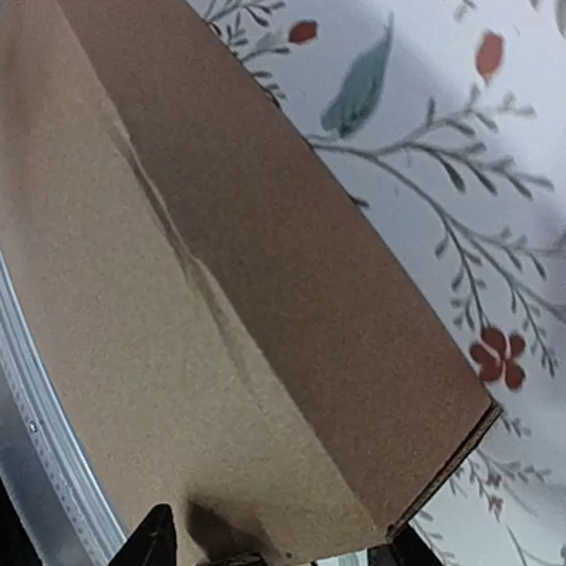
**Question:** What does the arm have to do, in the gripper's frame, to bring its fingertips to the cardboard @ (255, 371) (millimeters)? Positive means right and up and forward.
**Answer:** [-3, 42, 0]

